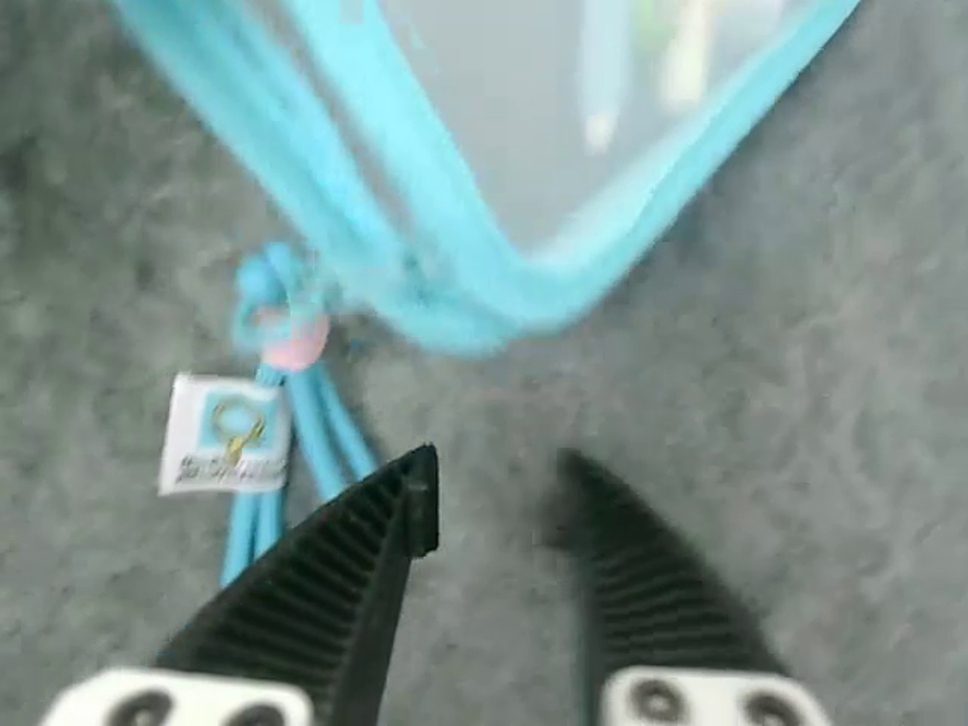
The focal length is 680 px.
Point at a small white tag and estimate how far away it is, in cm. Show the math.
Position in the image: (230, 427)
Endpoints: (222, 490), (232, 378)
Apparent size = sqrt((232 - 222)^2 + (490 - 378)^2) = 112 px
True size: about 2.8 cm
Distance = focal length * true size / apparent size = 680 * 2.8 / 112 = 17.0 cm
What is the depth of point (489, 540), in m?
0.19
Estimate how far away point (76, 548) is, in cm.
16.4
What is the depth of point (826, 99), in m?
0.21
